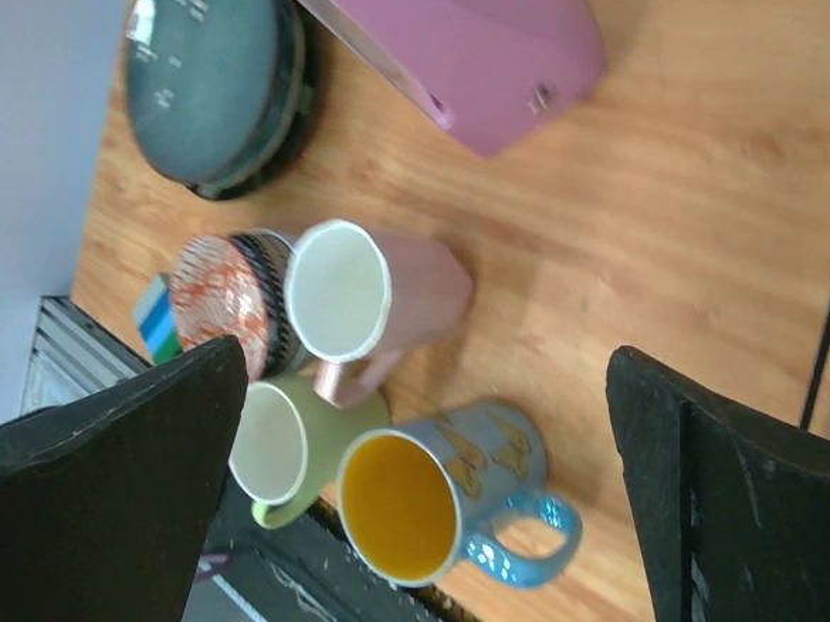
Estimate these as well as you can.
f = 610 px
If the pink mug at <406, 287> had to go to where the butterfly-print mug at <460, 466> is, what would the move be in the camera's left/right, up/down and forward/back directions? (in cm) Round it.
right 3 cm, down 9 cm, back 3 cm
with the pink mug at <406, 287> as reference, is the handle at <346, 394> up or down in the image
down
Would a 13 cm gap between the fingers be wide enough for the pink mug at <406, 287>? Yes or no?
yes
